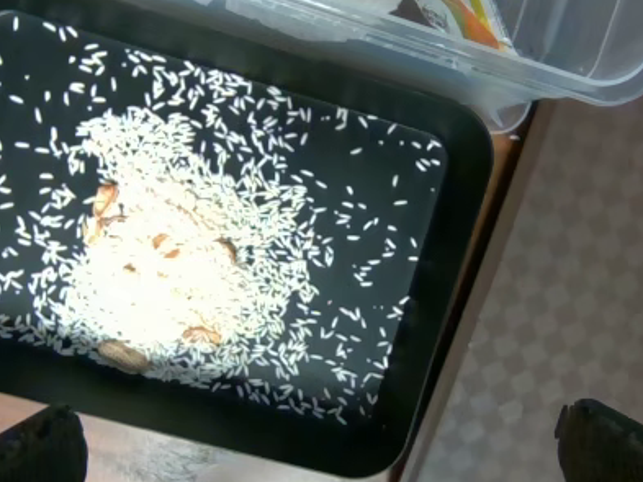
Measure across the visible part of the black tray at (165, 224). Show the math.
Physical span ≈ 19.6 cm
Opposite edges: (117, 418), (214, 31)
Span in pixels = √((214 - 117)² + (418 - 31)²) = 399 px
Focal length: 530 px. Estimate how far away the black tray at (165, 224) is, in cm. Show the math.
Distance from the camera = focal length · physical span / span in pixels = 530 · 19.6 / 399 = 26.0 cm
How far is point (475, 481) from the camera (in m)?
0.30
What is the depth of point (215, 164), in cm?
27.9
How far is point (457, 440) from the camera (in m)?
0.30
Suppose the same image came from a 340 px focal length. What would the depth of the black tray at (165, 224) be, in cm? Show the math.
Distance from the camera = focal length · physical span / span in pixels = 340 · 19.6 / 399 = 16.7 cm
